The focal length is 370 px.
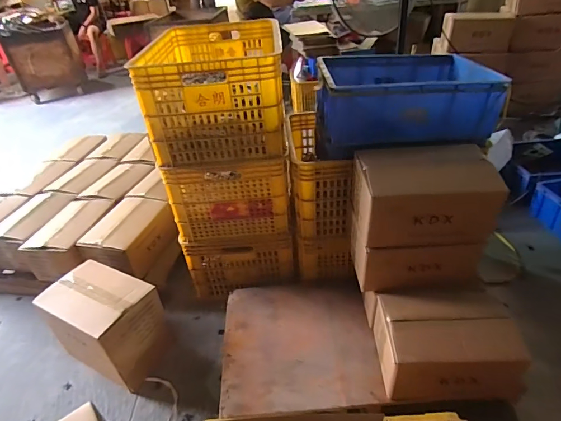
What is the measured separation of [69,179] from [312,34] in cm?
170.4

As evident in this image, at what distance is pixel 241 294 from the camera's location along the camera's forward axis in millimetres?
1322

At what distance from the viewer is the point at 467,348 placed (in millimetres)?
924

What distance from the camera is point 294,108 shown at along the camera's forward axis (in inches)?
111.42

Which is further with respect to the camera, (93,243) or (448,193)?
(93,243)

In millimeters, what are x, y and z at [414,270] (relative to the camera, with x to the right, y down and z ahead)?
(371, 166, 1041)

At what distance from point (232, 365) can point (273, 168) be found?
0.596 m

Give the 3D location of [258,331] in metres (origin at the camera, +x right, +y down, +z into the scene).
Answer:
(-0.068, 0.379, 1.173)

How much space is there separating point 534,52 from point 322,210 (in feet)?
4.992

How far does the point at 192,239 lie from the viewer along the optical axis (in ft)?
4.277

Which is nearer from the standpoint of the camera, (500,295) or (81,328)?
(81,328)

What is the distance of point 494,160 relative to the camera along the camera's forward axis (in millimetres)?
1847

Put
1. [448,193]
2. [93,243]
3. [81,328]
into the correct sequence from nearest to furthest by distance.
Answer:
[448,193] → [81,328] → [93,243]

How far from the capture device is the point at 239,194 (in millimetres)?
1217

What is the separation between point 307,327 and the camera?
117.6 cm

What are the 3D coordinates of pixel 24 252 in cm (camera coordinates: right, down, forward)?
(-97.1, 16.0, 142.3)

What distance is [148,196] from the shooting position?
5.214 ft

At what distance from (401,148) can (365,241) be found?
30.0cm

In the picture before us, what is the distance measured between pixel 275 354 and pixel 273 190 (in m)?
0.502

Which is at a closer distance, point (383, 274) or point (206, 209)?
point (383, 274)

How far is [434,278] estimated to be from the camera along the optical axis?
3.443 ft

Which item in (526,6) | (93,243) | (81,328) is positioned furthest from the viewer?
(526,6)

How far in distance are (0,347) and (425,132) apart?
1669mm
